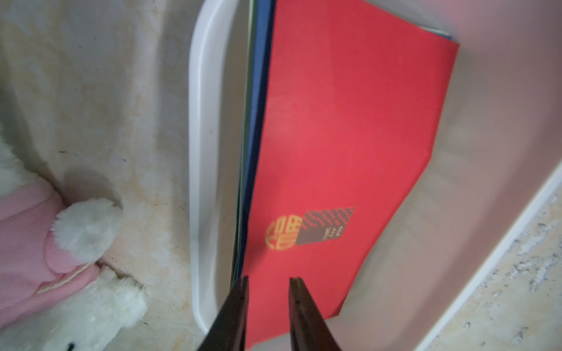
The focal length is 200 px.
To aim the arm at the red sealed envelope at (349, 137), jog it 41 millimetres to the right and 58 millimetres up.
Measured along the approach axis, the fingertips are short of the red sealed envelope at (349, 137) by 40 millimetres.
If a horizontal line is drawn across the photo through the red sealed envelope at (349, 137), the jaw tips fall below it.
